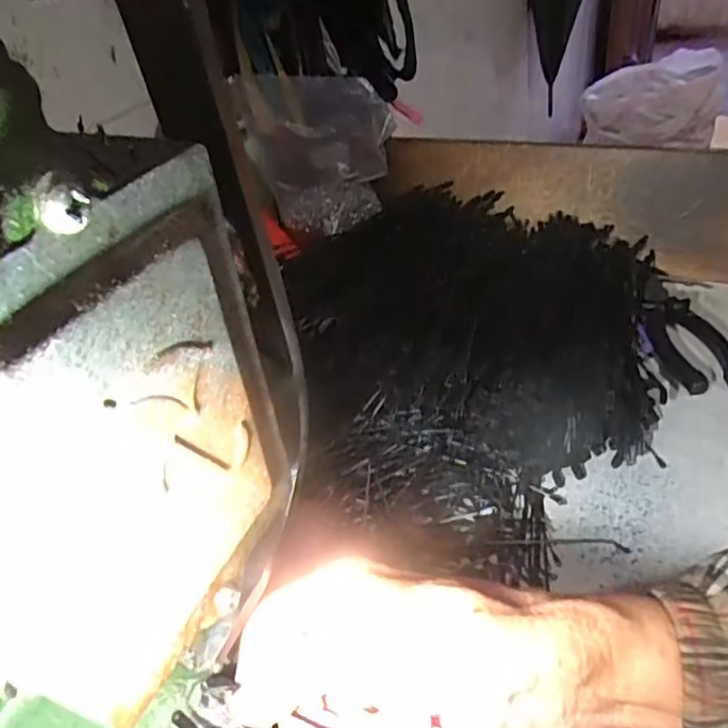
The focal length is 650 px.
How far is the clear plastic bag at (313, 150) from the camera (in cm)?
59.1
